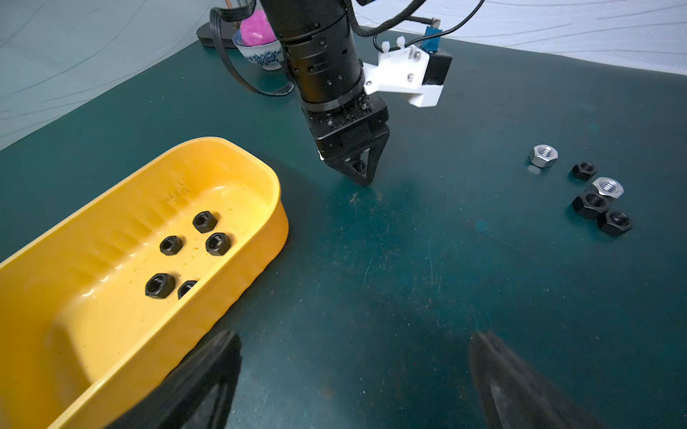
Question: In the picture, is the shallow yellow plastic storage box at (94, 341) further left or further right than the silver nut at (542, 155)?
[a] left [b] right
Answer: [a]

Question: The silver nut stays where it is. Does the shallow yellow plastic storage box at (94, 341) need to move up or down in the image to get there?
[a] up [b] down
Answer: [a]

